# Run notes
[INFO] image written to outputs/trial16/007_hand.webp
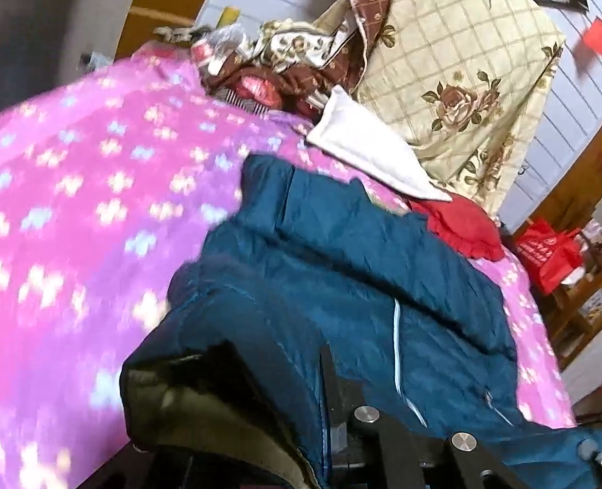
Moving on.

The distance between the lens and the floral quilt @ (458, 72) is 0.911 m.
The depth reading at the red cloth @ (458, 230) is 0.775 m.
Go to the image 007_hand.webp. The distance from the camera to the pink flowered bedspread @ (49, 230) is 0.270 m.
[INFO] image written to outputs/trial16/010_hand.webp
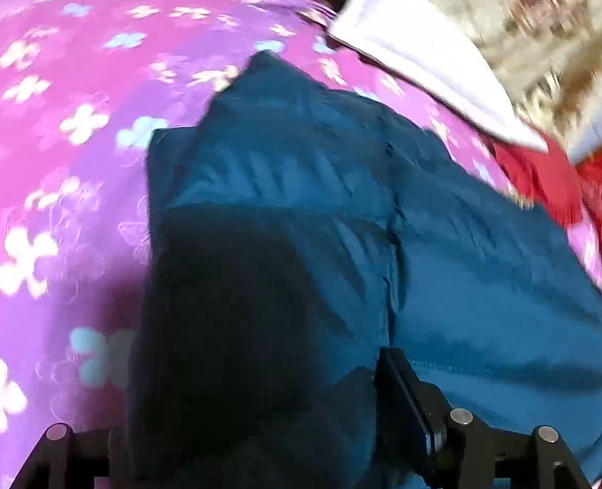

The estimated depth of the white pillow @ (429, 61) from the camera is 0.392 m.
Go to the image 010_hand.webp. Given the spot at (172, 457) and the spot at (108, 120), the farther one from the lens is the spot at (108, 120).
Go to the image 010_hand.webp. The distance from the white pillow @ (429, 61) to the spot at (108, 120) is 0.431 m.
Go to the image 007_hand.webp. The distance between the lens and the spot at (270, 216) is 0.367 m.
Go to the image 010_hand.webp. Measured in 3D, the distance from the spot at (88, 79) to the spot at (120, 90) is 0.036 m.
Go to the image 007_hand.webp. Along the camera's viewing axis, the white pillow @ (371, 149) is 0.816 m out.
